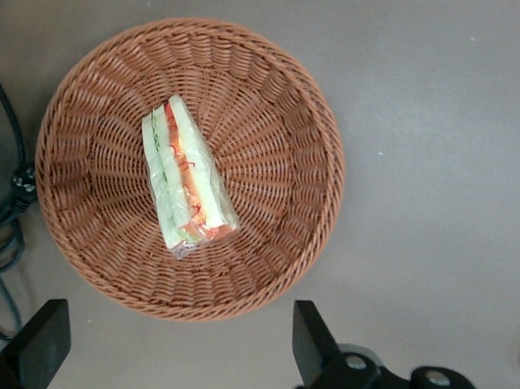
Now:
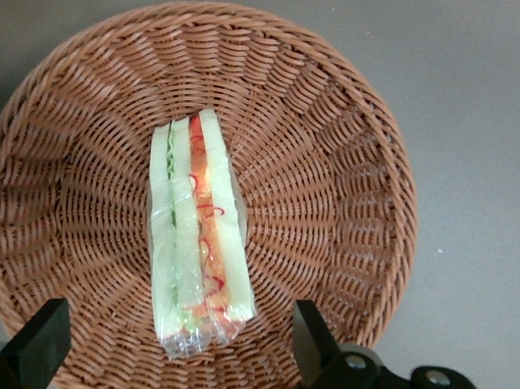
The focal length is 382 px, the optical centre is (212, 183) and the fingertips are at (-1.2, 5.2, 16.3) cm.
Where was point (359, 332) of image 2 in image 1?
[318, 226]
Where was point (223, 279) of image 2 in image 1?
[199, 205]
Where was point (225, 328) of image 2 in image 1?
[208, 235]
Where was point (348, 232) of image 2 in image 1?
[301, 156]
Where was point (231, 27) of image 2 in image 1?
[172, 35]
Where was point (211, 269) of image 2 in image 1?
[192, 201]
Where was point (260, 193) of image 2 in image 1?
[228, 144]
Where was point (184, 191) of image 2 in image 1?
[168, 157]
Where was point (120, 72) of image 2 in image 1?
[107, 85]
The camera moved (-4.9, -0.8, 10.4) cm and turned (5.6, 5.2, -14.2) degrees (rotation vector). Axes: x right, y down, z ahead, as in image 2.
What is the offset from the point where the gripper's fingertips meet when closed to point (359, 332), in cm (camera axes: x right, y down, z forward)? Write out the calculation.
In image 1: (318, 226)
Lens distortion: small
With the camera's turn undone = (318, 226) rotated by (-5.6, -5.2, 14.2) degrees = (265, 283)
Parallax in x = 265 - 359 = -94 px
Pixels from centre = 265 - 212 = 53 px
Depth = (focal length * move right - pixels from centre * move ahead) / parallax = (382 * (-4.9) - 53 * 10.4) / (-94) = (-1871.8 - 551.2) / (-94) = -2423 / (-94) = 25.8 cm
Right of the camera = (x - centre x) * depth / focal length = (359 - 212) * 25.8 / 382 = 9.9 cm
Down from the camera = (y - centre y) * depth / focal length = (332 - 183) * 25.8 / 382 = 10.1 cm
From the fingertips = (right, down, depth) - fingertips = (9.9, 10.1, 25.8) - (-1.2, 5.2, 16.3) = (11.1, 4.9, 9.5) cm
If I closed now, would that point be between the fingertips? no
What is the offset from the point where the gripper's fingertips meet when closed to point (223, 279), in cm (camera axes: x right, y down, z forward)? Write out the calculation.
In image 1: (199, 205)
Lens distortion: small
With the camera's turn undone = (199, 205) rotated by (-5.6, -5.2, 14.2) degrees = (154, 234)
Parallax in x = 154 - 223 = -69 px
Pixels from centre = 154 - 212 = -58 px
Depth = (focal length * move right - pixels from centre * move ahead) / parallax = (382 * (-4.9) - (-58) * 10.4) / (-69) = (-1871.8 - (-603.2)) / (-69) = -1268.6 / (-69) = 18.4 cm
Right of the camera = (x - centre x) * depth / focal length = (223 - 212) * 18.4 / 382 = 0.5 cm
Down from the camera = (y - centre y) * depth / focal length = (279 - 183) * 18.4 / 382 = 4.6 cm
From the fingertips = (right, down, depth) - fingertips = (0.5, 4.6, 18.4) - (-1.2, 5.2, 16.3) = (1.7, -0.6, 2.1) cm
If I closed now, would that point be between the fingertips? no
